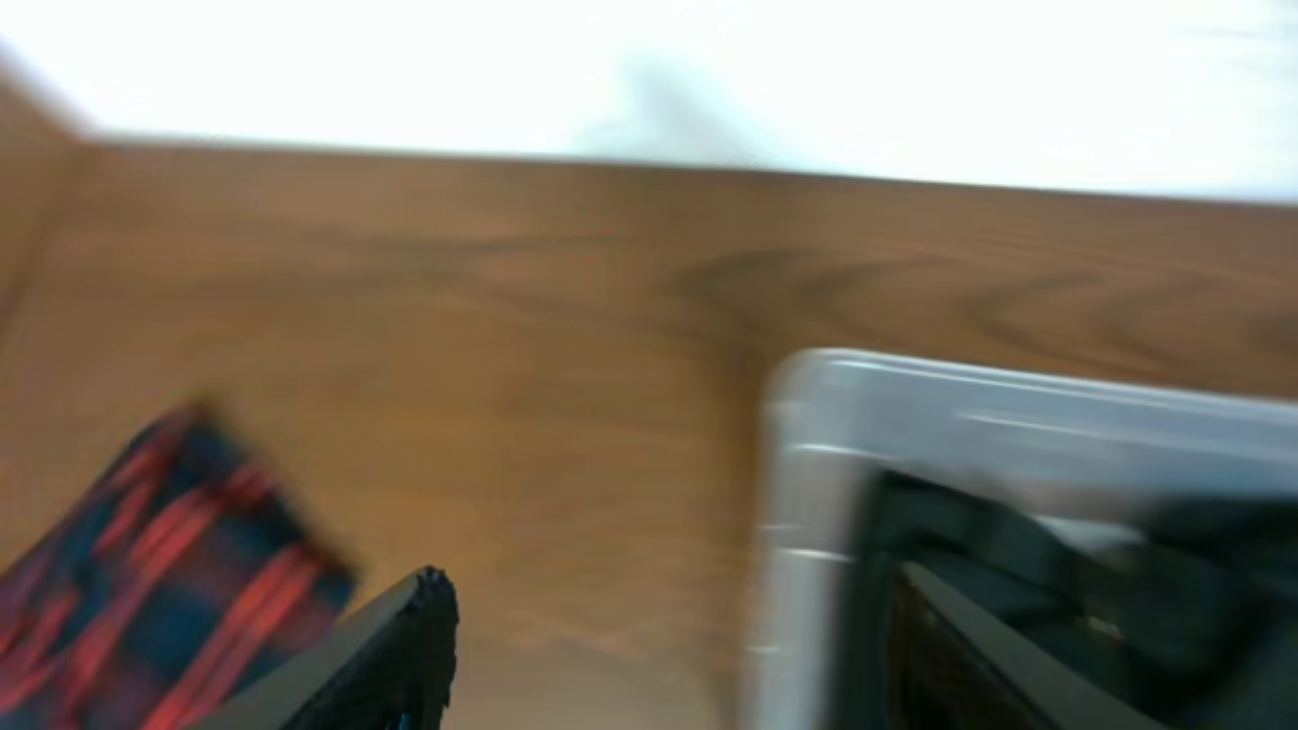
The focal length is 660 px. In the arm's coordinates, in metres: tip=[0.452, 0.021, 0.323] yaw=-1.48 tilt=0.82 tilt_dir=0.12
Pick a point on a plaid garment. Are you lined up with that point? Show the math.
Plaid garment: at (177, 587)
Spot straight below the gripper: (663, 615)
Gap right in the image ≈ -0.303 m
Gap up in the image ≈ 0.012 m
Image right, in the arm's axes = (cos(yaw), sin(yaw)) = (cos(-1.48), sin(-1.48)) = (0.091, -0.996)
Image up, in the arm's axes = (-sin(yaw), cos(yaw)) = (0.996, 0.091)
Move = gap right × image right + gap up × image up = -0.303 × (0.091, -0.996) + 0.012 × (0.996, 0.091) = (-0.016, 0.303) m
New position = tip + move = (0.452, 0.021) + (-0.016, 0.303) = (0.436, 0.324) m
Length of the move = √((-0.016)² + 0.303²) = 0.303 m
Lined up (within 0.02 m)? 0.303 ≥ 0.02, so no
